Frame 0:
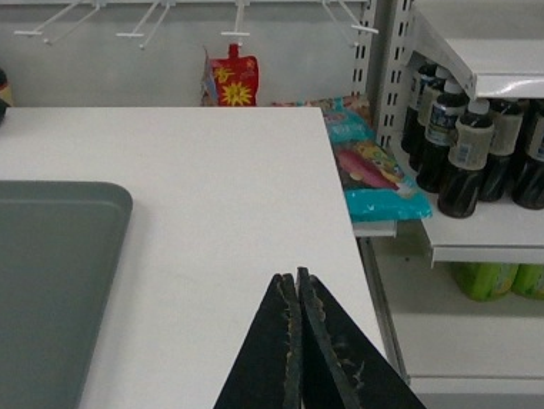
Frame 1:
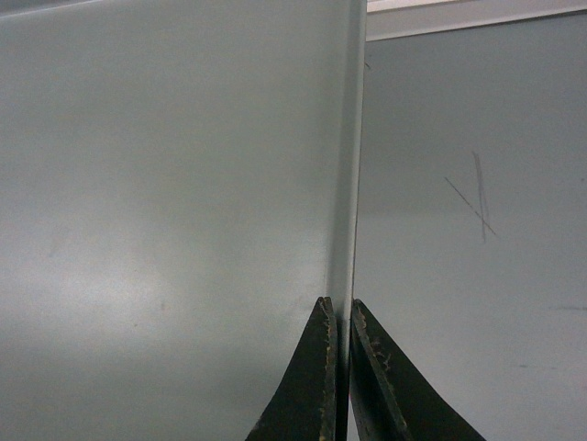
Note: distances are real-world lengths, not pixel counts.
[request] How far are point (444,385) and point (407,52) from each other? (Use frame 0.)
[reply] 24.2 in
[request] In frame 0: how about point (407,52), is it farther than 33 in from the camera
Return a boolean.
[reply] True
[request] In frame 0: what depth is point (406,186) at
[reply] I'd estimate 35.9 in.
